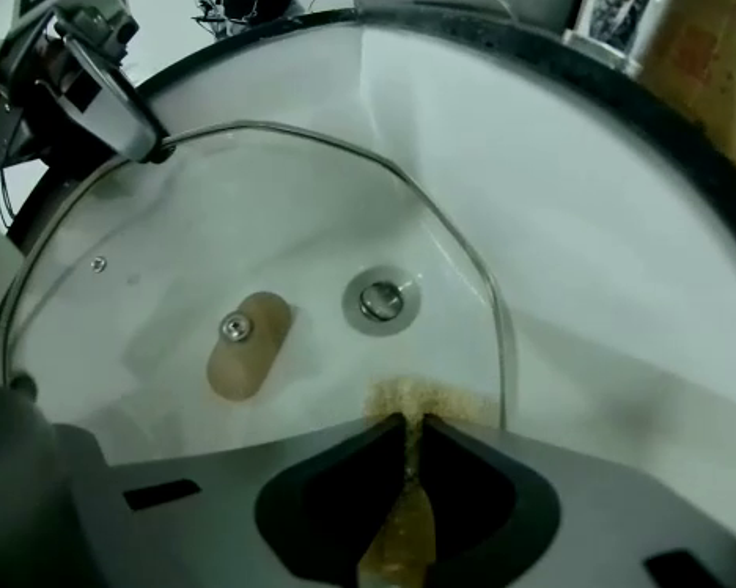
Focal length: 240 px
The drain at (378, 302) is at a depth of 18.1 cm.
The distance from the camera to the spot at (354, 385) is 15.1 cm.
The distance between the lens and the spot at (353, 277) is 19.2 cm.
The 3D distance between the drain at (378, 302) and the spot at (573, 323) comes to 13.1 cm.
